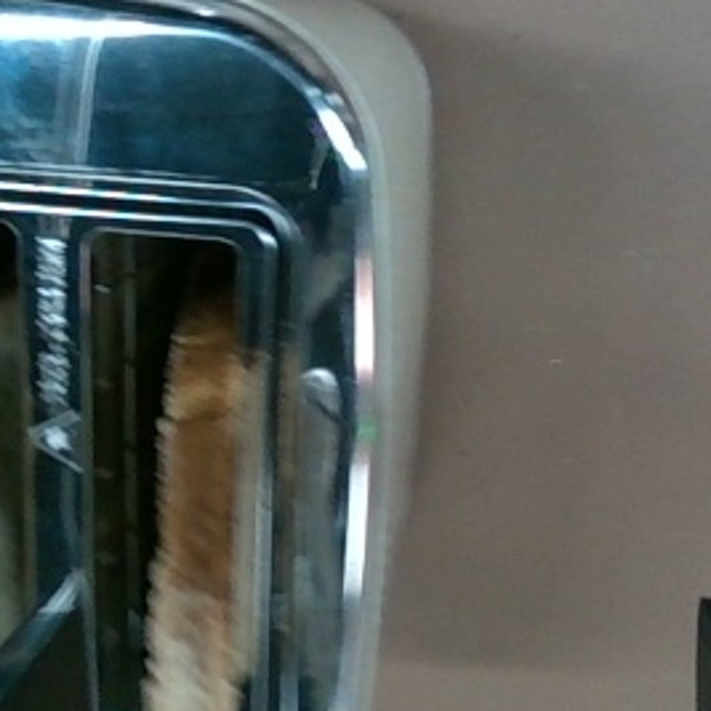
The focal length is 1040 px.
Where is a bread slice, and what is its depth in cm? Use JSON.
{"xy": [203, 560], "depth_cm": 22.0}
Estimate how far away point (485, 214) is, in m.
0.416
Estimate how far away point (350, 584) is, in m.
0.259
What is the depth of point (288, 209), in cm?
23.1
